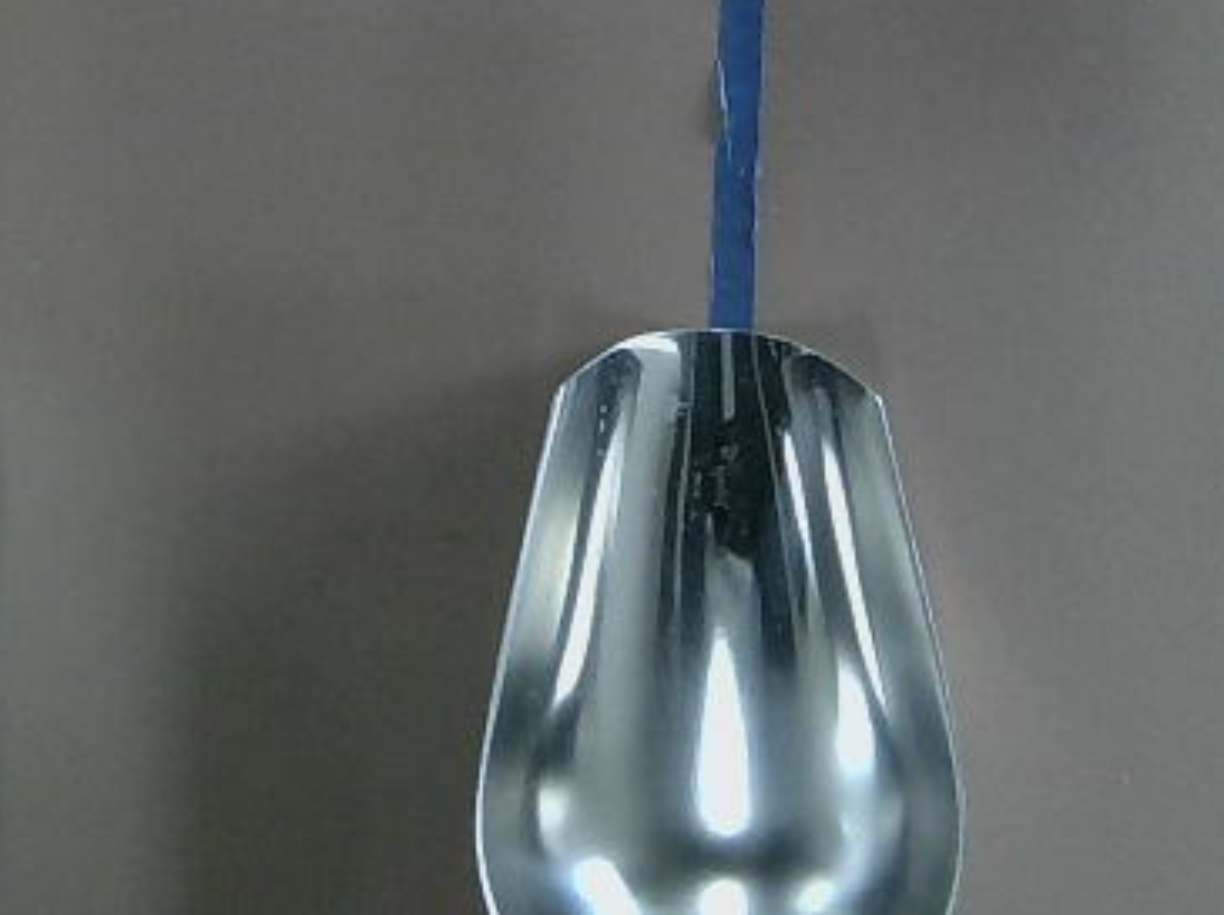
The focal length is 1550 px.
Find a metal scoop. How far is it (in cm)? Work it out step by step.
Pixel: (719, 792)
Opposite edges: (494, 692), (943, 692)
Apparent size = 943 - 494 = 449 px
Actual size ~ 9.6 cm
Distance from the camera = focal length * actual size / apparent size = 1550 * 9.6 / 449 = 33.1 cm
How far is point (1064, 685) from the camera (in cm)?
34.7
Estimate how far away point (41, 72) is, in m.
0.366
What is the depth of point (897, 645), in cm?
33.2
